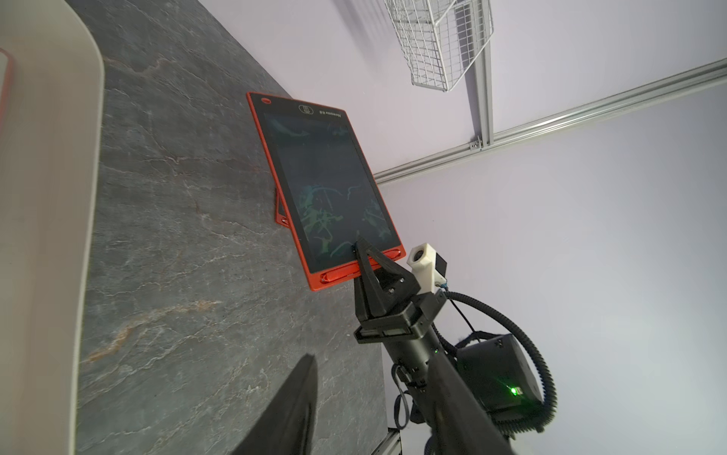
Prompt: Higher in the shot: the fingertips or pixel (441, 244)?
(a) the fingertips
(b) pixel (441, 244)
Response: (b)

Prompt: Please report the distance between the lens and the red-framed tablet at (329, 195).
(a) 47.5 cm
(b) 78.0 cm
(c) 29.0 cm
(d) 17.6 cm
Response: (c)

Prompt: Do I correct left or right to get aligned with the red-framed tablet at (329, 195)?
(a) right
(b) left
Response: (b)

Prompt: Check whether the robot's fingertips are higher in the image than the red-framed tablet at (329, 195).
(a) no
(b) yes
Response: (a)

